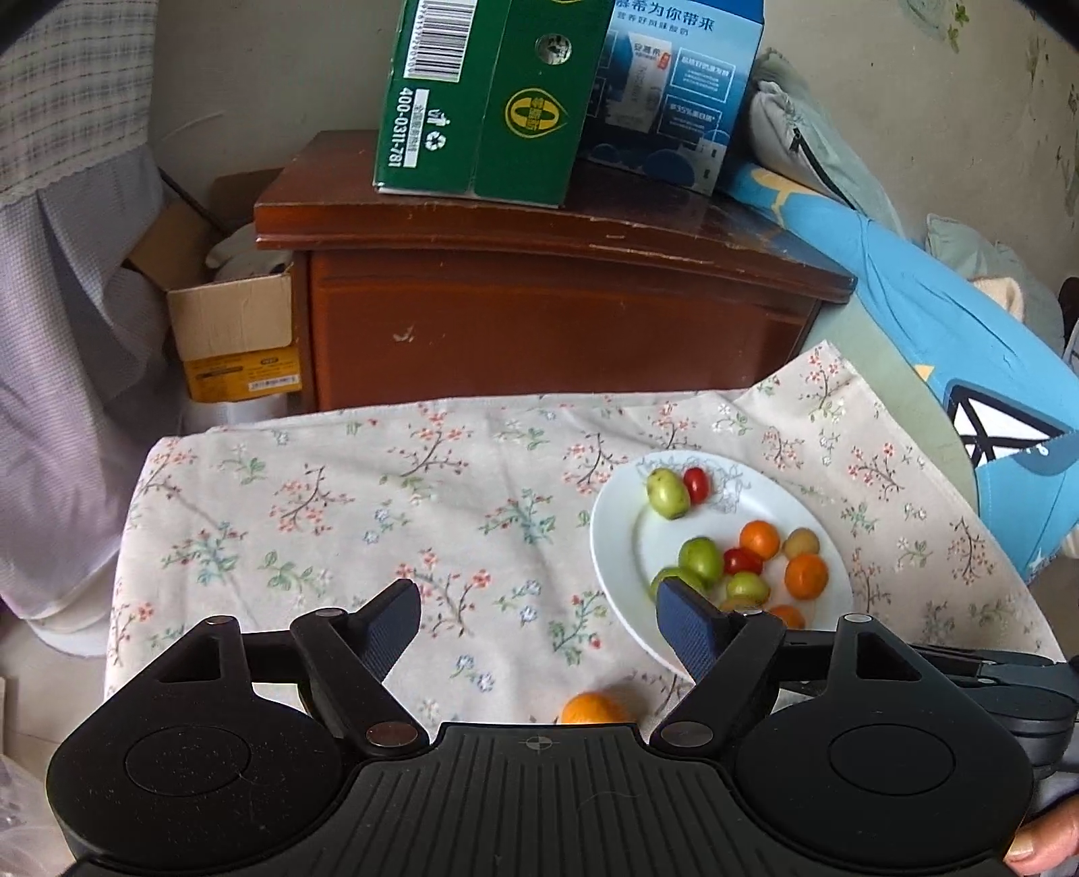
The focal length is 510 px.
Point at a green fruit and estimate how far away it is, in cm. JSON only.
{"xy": [668, 494], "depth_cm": 32.7}
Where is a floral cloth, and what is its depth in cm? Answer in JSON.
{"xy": [264, 525], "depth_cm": 27.5}
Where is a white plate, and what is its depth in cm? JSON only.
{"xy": [634, 543], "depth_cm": 31.6}
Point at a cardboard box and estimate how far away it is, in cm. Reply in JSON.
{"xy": [489, 92], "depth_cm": 21.6}
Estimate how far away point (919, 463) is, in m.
0.331
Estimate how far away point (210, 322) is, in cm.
36.9
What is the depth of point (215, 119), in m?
0.433
